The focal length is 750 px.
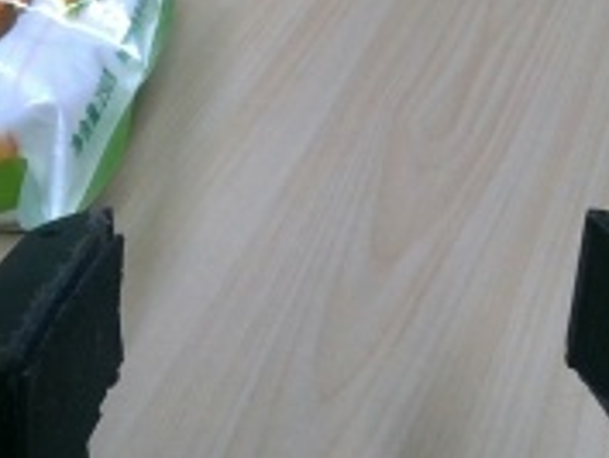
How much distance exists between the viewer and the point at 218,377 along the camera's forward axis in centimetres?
18.5

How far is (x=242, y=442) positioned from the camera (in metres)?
0.17

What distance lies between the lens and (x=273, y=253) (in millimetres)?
209

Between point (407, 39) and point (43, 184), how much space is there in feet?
0.47

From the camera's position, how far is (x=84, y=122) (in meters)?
0.20

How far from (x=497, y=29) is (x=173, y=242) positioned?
143 millimetres

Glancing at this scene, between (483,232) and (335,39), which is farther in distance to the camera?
(335,39)

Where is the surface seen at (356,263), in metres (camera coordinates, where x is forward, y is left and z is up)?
(0.206, -0.014, -0.009)

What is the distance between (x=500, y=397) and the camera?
0.593 feet

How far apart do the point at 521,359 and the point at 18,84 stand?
14.5cm

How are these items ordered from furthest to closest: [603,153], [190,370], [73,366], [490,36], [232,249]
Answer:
[490,36], [603,153], [232,249], [190,370], [73,366]

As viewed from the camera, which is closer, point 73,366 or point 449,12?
point 73,366

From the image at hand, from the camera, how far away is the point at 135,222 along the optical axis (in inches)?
8.56

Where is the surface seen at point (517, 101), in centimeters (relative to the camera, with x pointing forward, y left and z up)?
(24.6, -7.0, 4.2)

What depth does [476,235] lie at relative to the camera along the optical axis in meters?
0.21

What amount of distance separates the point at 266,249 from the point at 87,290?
0.12 metres

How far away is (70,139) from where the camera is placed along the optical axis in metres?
0.19

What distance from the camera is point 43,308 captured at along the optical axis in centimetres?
7.7

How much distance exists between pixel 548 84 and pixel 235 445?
158 millimetres

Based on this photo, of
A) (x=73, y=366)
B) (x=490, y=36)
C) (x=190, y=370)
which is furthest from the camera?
(x=490, y=36)

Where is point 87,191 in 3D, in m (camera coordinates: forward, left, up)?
(0.191, 0.056, 0.010)

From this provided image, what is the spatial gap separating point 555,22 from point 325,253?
13.4 cm

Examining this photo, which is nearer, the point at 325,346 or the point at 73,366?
the point at 73,366
